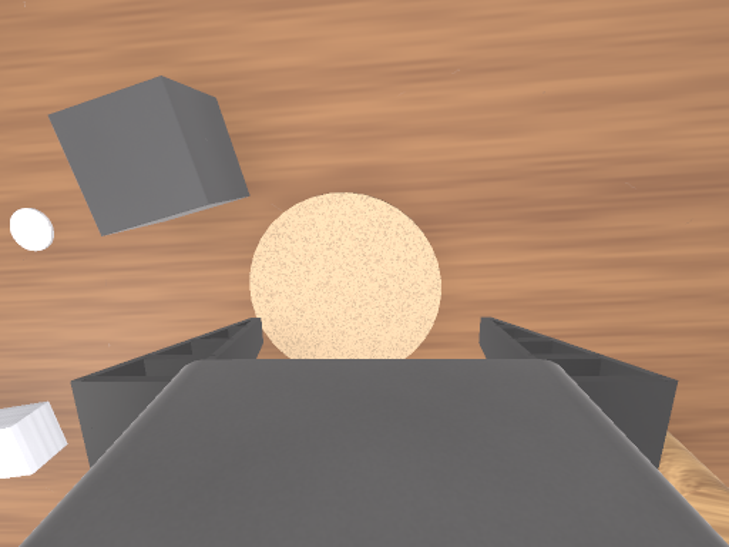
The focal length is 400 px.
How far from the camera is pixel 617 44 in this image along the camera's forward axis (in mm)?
171

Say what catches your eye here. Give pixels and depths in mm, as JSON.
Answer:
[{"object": "coaster", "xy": [345, 279], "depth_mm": 202}, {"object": "coin", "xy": [32, 230], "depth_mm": 207}, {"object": "block", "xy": [27, 439], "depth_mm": 220}, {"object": "cube", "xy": [150, 154], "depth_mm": 149}]

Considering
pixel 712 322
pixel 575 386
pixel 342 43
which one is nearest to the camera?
pixel 575 386

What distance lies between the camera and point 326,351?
213mm

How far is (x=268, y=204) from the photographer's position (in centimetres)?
19.8

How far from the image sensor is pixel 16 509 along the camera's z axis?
260mm

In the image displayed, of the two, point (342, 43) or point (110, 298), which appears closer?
point (342, 43)

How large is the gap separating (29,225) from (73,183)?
3.4 centimetres

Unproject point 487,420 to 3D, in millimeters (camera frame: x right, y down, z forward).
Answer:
(21, 25, 68)

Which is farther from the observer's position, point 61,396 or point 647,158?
point 61,396

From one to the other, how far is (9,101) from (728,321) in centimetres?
37.2

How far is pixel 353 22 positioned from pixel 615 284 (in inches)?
6.94

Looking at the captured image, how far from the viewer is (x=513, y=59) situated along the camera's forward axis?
0.175 meters

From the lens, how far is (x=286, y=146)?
7.50 inches

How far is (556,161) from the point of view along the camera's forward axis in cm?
18.5

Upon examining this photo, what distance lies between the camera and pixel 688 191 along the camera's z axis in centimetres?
18.5

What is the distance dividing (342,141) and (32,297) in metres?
0.192

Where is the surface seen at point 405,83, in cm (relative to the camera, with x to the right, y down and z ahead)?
(1.8, -8.6, 18.0)
